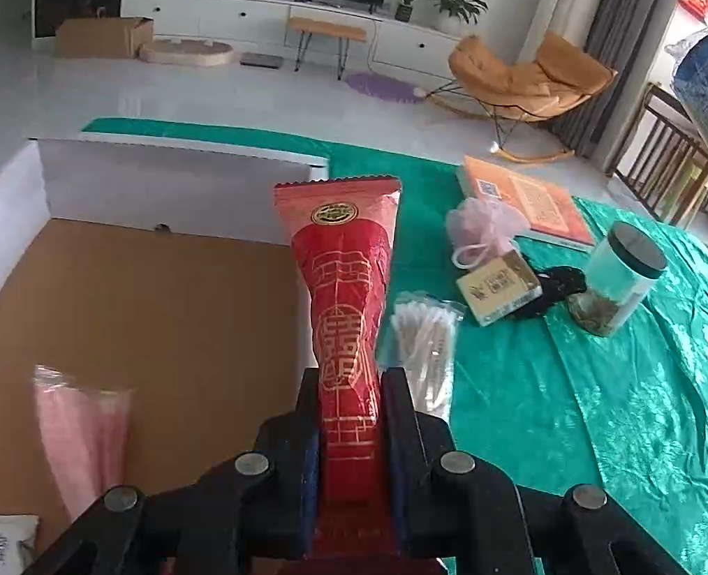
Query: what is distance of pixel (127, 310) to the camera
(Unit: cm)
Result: That's 34.8 cm.
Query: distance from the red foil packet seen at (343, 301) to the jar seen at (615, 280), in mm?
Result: They're about 429 mm apart.
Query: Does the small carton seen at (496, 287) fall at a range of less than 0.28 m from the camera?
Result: No.
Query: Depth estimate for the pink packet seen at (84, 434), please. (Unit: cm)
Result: Close to 24.6 cm.
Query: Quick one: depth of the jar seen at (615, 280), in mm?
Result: Roughly 421 mm from the viewpoint.
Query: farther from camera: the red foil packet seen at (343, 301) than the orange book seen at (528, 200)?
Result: No.
